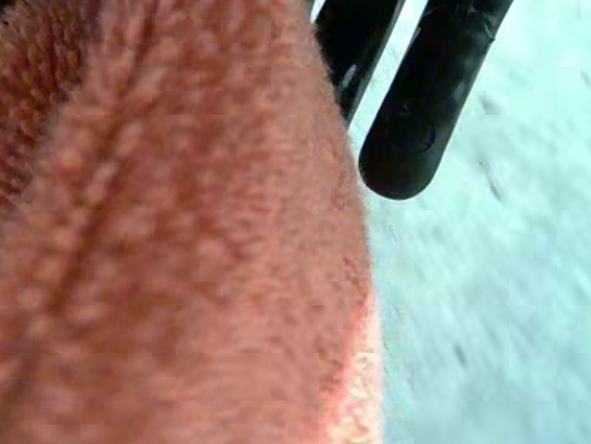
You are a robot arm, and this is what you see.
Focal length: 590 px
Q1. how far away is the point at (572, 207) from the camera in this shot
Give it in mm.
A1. around 526 mm

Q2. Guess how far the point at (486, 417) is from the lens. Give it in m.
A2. around 0.470 m

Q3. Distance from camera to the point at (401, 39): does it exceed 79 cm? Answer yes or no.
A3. no

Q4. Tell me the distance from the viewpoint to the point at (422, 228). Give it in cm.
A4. around 50.2 cm

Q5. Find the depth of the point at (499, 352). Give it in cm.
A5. around 48.5 cm

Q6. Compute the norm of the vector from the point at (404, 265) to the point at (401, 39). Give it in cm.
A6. around 21.1 cm

